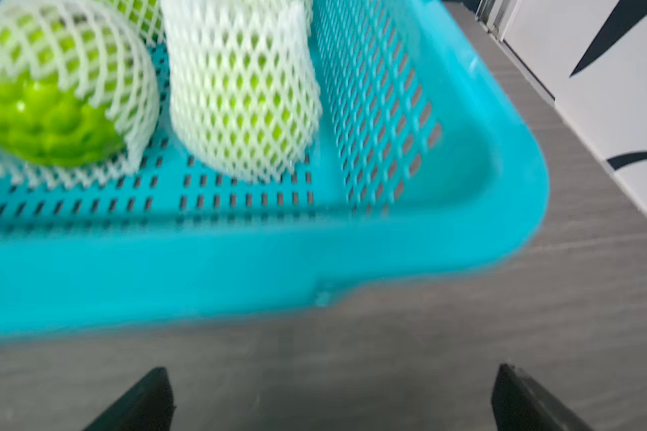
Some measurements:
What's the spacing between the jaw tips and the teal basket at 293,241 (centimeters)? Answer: The fingertips are 5.3 cm from the teal basket at 293,241.
